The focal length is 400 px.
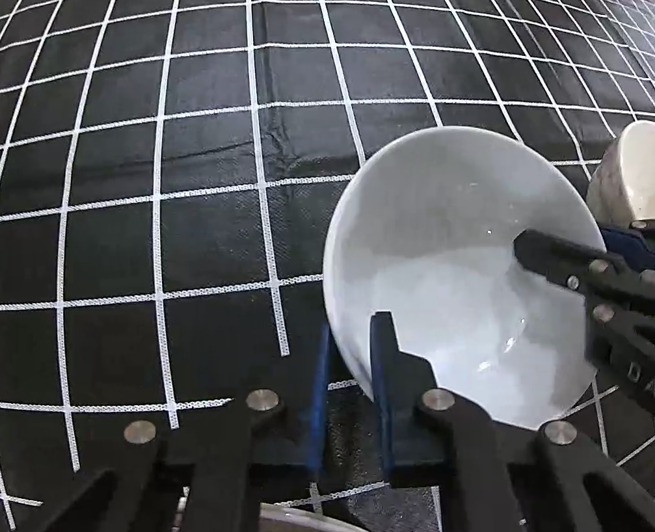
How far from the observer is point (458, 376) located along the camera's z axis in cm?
15.1

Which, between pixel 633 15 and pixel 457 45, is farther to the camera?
pixel 633 15

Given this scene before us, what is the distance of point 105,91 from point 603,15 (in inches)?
18.87

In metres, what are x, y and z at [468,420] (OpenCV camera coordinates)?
(0.028, 0.032, 0.073)

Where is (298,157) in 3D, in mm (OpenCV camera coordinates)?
(-14, -52, 188)

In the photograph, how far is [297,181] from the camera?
0.605ft

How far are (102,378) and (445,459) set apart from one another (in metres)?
0.142

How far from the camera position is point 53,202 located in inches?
6.44

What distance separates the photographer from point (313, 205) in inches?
7.16

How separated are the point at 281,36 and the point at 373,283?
0.164 metres

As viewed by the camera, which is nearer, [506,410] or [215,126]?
[506,410]

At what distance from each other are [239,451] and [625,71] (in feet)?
1.369

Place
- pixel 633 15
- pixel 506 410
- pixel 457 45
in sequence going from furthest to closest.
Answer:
pixel 633 15 → pixel 457 45 → pixel 506 410

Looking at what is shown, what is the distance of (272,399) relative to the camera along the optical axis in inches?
3.24

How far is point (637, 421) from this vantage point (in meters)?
0.169

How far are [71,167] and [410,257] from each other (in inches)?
6.78

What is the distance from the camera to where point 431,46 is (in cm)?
22.6

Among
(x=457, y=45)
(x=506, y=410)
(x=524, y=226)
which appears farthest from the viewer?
(x=457, y=45)

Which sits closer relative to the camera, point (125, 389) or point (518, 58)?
point (125, 389)

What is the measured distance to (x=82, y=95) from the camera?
18.2cm

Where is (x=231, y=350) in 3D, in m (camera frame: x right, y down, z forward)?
(-0.039, 0.035, 0.159)

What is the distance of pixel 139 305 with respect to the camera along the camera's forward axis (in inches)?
6.21

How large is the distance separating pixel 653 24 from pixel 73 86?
25.64 inches
